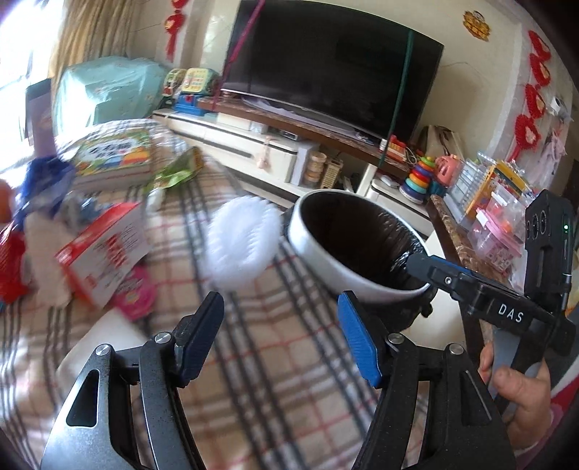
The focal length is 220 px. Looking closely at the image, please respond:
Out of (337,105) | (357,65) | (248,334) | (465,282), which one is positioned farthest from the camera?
(337,105)

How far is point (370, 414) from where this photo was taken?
0.124m

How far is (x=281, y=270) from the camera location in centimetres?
21.5

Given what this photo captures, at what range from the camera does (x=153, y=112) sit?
129.1 centimetres

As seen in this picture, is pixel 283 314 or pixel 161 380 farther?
pixel 283 314

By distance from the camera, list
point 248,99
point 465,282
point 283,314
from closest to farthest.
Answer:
point 465,282 → point 283,314 → point 248,99

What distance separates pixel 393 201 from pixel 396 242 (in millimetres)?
781

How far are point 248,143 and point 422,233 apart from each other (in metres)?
1.053

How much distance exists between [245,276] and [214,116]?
4.537 ft

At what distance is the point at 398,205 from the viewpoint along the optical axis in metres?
0.983

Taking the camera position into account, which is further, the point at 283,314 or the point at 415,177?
the point at 415,177

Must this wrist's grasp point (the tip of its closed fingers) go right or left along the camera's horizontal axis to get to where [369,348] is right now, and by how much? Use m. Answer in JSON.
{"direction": "right", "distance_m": 0.032}

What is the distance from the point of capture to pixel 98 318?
0.128 metres

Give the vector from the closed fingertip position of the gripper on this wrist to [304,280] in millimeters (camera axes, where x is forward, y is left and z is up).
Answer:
(76, -25, -5)

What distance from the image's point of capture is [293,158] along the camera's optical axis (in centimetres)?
111.4

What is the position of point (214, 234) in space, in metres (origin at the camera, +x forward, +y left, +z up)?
(0.163, 0.048, 0.003)

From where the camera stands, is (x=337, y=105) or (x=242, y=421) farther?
(x=337, y=105)

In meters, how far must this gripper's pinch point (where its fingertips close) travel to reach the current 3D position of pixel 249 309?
0.063

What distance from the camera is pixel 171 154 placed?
37.0 centimetres

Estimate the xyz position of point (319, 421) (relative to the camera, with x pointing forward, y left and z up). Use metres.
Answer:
(0.120, -0.030, -0.134)

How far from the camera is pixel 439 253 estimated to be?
627 mm

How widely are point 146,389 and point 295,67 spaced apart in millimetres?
1402

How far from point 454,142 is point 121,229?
1.468 m

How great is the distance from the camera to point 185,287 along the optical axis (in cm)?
18.0

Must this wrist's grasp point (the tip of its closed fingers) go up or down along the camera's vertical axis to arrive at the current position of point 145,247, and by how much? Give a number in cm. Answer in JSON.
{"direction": "up", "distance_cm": 2.6}

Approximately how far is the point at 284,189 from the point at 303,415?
1.163 m

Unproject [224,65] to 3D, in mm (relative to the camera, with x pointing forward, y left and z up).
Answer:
(1079, 345, 1104)
